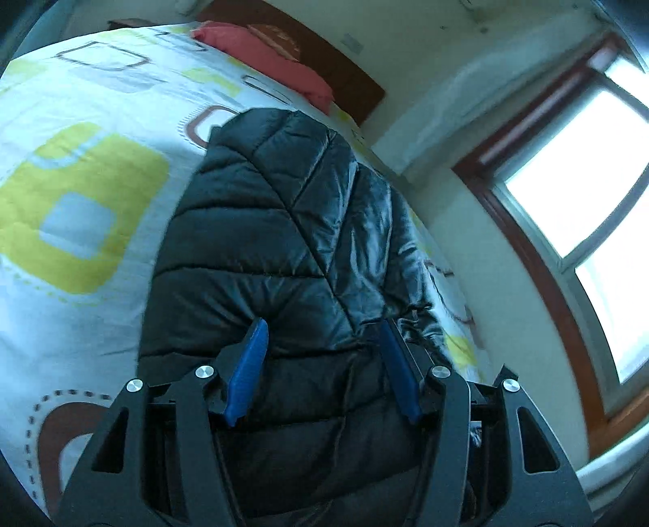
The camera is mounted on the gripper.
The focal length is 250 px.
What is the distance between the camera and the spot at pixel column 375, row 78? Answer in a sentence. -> The distance between the lens and the spot at pixel column 375, row 78 is 149.3 centimetres.
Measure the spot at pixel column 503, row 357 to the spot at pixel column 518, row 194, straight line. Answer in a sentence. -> The segment joining the spot at pixel column 503, row 357 and the spot at pixel column 518, row 194 has a length of 68.8 centimetres.
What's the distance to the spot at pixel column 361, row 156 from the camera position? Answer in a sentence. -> In this image, the depth of the spot at pixel column 361, row 156 is roughly 104.8 centimetres.
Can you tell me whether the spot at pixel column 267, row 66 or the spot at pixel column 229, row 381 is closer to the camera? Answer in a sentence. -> In the depth comparison of the spot at pixel column 267, row 66 and the spot at pixel column 229, row 381, the closer one is the spot at pixel column 229, row 381.
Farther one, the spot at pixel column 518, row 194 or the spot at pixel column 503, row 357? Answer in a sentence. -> Of the spot at pixel column 518, row 194 and the spot at pixel column 503, row 357, the one sitting further away is the spot at pixel column 518, row 194.
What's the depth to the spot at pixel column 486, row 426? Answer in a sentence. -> Along the camera's viewing axis, the spot at pixel column 486, row 426 is 5.8 centimetres out.
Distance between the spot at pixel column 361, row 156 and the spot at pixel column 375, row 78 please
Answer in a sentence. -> The straight-line distance between the spot at pixel column 361, row 156 and the spot at pixel column 375, row 78 is 104.8 centimetres.
